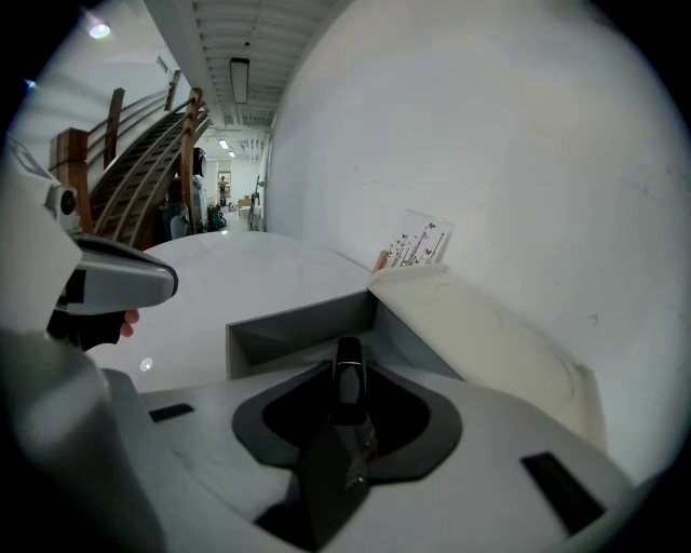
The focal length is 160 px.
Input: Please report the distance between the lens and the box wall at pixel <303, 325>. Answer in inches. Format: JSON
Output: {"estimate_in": 5.2}
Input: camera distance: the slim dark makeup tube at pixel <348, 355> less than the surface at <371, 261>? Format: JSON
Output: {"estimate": true}
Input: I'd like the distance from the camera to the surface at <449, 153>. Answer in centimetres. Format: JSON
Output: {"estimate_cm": 17.5}
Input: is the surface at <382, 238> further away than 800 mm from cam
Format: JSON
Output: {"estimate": false}
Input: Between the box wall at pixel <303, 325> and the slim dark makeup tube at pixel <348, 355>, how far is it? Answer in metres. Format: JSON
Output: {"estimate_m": 0.044}
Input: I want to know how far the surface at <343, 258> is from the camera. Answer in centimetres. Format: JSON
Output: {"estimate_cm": 38.0}
